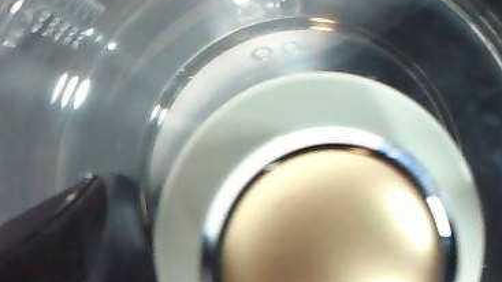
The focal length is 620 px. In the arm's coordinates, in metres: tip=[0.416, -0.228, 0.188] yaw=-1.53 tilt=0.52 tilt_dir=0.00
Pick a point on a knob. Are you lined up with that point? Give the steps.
Knob: pixel (327, 247)
Where the gripper would land: (316, 193)
Offset right in the image ~ 0.002 m
Offset up in the image ~ -0.008 m
Image right, in the arm's axes = (cos(yaw), sin(yaw)) = (cos(-1.53), sin(-1.53)) = (0.041, -0.999)
Image up, in the arm's axes = (-sin(yaw), cos(yaw)) = (0.999, 0.041)
Move = offset right * image right + offset up * image up = 0.002 * (0.041, -0.999) + (-0.008) * (0.999, 0.041) = (-0.008, -0.002) m
Target = tip + move = (0.416, -0.228) + (-0.008, -0.002) = (0.408, -0.230) m
Length of the move = sqrt((-0.008)**2 + (-0.002)**2) = 0.008 m
Lined up (within 0.02 m)? 0.008 < 0.02, so yes
